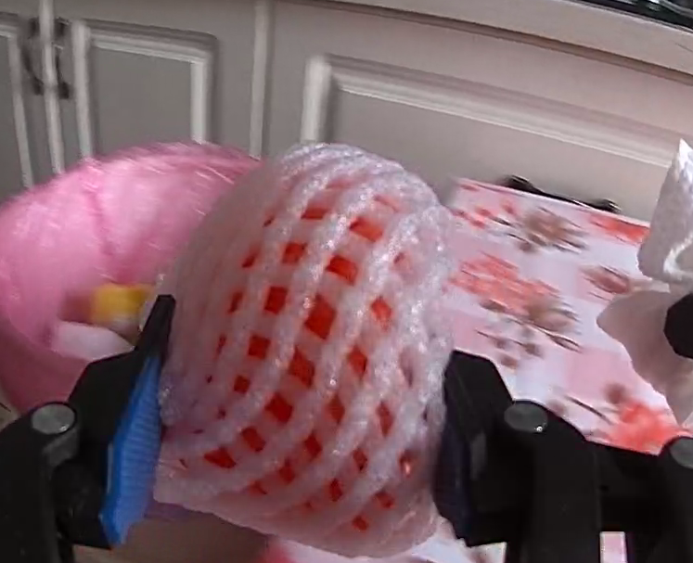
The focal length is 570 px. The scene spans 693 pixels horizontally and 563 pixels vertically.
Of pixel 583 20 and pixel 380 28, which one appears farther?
pixel 380 28

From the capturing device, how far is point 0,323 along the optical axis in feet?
0.754

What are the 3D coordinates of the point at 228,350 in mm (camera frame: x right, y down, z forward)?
(-21, 13, 101)

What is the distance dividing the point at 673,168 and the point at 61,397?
25.0 centimetres

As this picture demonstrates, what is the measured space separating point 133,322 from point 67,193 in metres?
0.101

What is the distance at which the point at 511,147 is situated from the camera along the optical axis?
0.595 meters

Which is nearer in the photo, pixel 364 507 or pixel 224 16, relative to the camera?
pixel 364 507

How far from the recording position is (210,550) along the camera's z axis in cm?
33.6

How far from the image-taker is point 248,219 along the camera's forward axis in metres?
0.107

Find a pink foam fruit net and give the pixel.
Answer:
(306, 349)

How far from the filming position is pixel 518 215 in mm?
541

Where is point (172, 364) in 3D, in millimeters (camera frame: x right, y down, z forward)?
(-33, 17, 107)

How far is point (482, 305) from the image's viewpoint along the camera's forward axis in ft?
1.374

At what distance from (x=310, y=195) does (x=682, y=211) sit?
0.376 feet

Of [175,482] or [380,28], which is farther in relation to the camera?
[380,28]

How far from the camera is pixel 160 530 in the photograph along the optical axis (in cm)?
32.6

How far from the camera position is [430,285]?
4.19 inches

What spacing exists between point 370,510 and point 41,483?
0.190 feet
